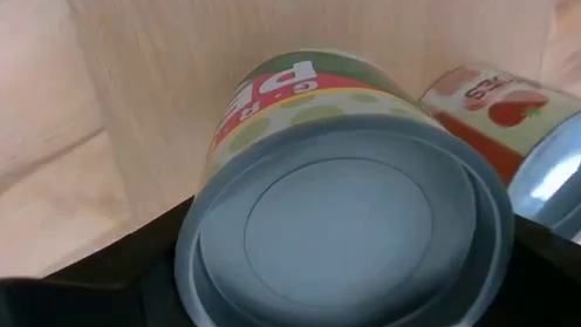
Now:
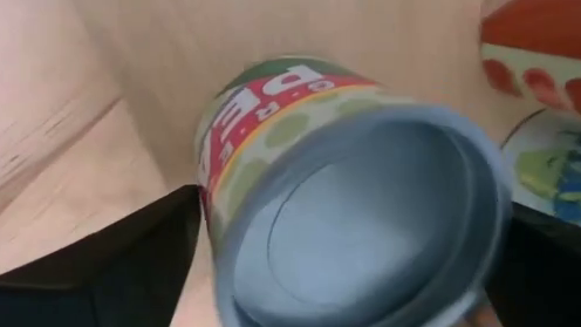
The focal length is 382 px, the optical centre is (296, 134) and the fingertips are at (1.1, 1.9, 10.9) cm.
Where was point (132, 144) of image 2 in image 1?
[110, 164]
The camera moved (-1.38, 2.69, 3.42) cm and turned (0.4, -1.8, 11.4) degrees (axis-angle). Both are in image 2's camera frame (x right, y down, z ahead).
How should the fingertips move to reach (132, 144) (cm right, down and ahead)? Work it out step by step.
Same point in image 1: (110, 164)
Lens distortion: small
With the camera's turn undone = (110, 164) rotated by (-0.4, 1.8, -11.4) degrees = (134, 201)
Shift in y = 201 − 144 = 57 px
Pixels from centre = 201 − 134 = 67 px
Depth = (focal length × move down − pixels from centre × move ahead) ÷ shift = (382 × 2.69 − 67 × 3.42) ÷ 57 = (1027.58 − 229.14) ÷ 57 = 798.44 ÷ 57 = 14.0 cm
Right of the camera = (x − centre x) × depth ÷ focal length = (132 − 296) × 14.0 ÷ 382 = -6.0 cm
Down from the camera = (y − centre y) × depth ÷ focal length = (144 − 134) × 14.0 ÷ 382 = 0.4 cm
Offset = (right, down, depth) − fingertips = (-6.0, 0.4, 14.0) − (1.1, 1.9, 10.9) = (-7.1, -1.5, 3.1) cm
Between the fingers? no
